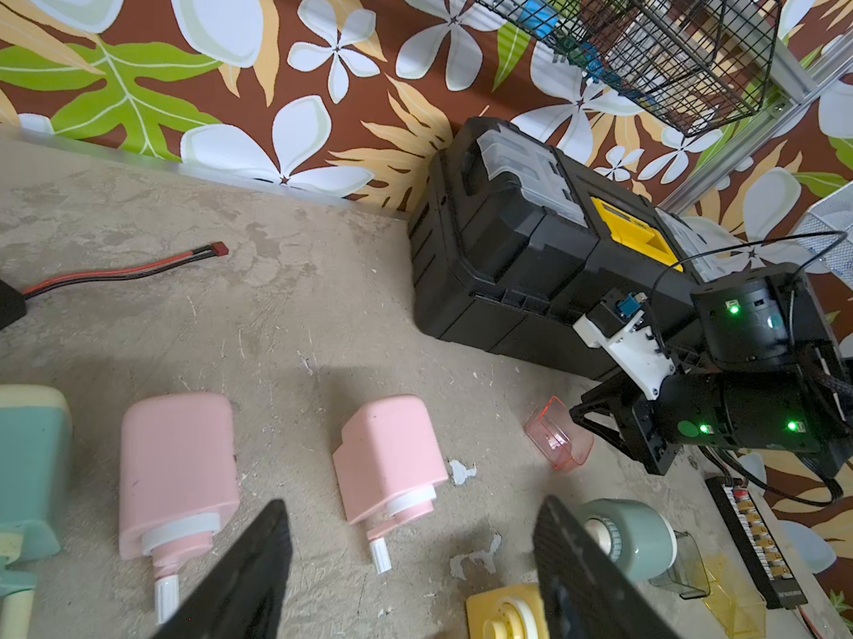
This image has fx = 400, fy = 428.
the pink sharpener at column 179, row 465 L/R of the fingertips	left
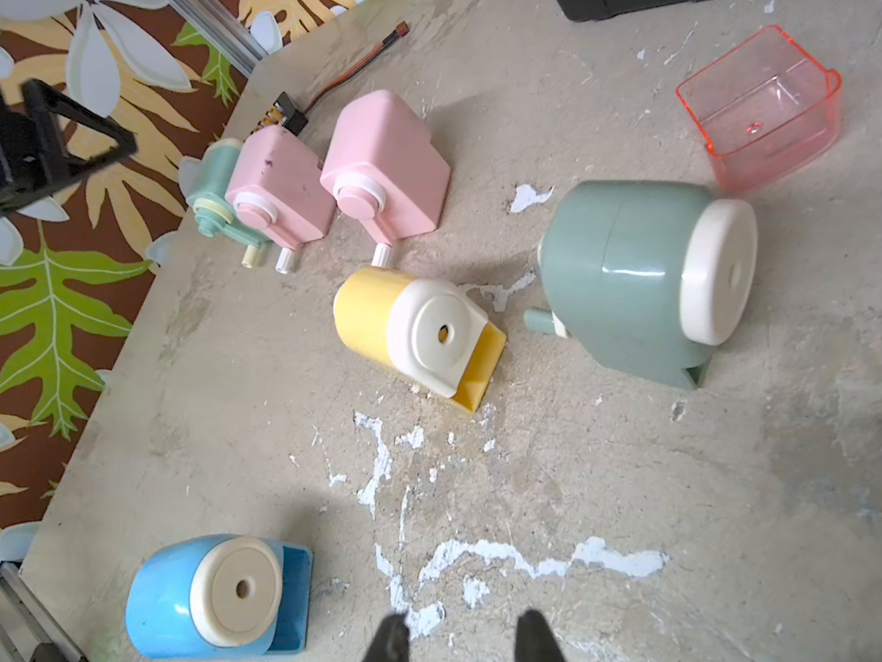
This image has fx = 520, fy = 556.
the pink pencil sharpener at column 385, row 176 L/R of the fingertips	left
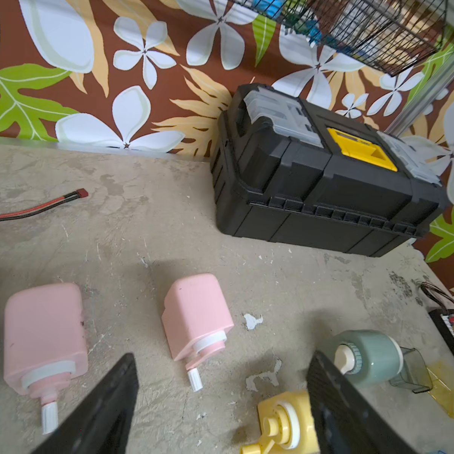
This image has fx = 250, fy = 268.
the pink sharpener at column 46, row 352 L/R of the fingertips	left
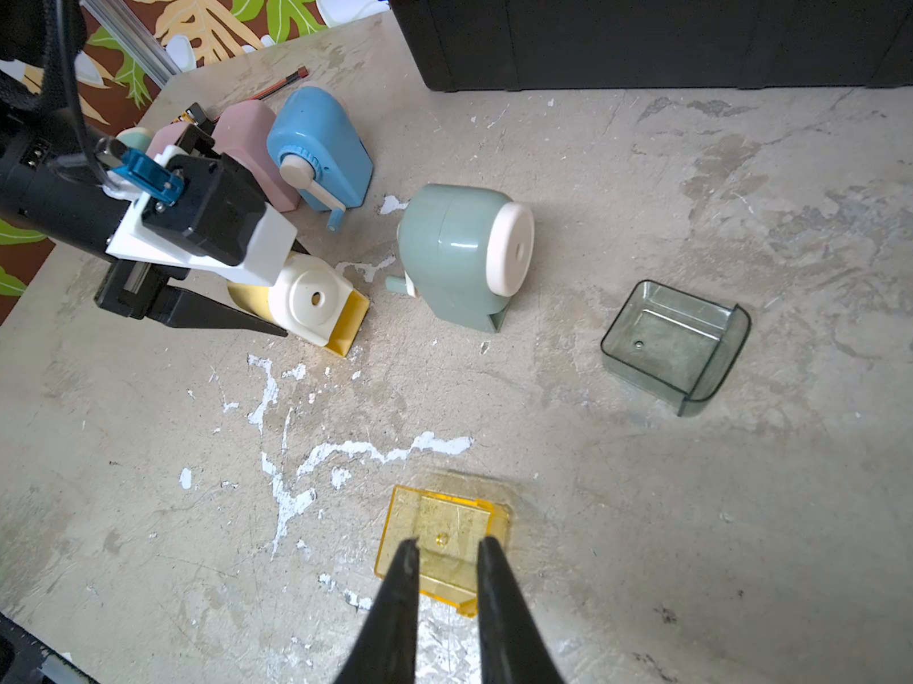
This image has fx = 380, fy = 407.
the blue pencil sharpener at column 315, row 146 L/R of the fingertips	left
